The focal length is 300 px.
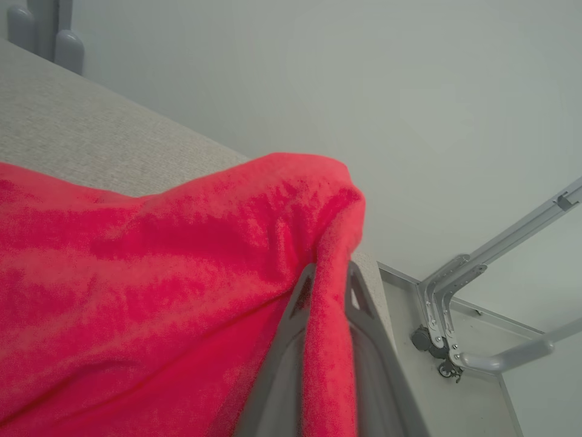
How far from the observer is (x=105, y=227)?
0.453ft

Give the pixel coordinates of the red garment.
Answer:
(117, 272)

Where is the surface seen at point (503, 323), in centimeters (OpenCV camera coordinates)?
(68.7, 33.7, 87.5)

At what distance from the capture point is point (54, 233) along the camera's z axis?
13.2 centimetres

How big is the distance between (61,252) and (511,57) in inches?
24.51

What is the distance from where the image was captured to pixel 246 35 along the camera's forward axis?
0.495 metres

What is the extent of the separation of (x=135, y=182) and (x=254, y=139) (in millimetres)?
409

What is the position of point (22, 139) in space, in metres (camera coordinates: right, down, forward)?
(-0.161, -0.047, 0.197)

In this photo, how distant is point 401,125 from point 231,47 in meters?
0.315

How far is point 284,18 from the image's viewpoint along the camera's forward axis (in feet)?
1.554

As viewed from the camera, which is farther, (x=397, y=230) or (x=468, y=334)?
(x=468, y=334)

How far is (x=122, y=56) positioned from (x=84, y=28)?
0.061m

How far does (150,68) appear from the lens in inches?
21.40

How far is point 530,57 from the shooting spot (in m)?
0.458

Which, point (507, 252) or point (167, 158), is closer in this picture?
point (167, 158)

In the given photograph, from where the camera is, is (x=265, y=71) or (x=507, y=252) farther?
(x=507, y=252)

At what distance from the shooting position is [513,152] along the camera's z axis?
1.830ft

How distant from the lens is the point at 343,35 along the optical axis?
47.7cm
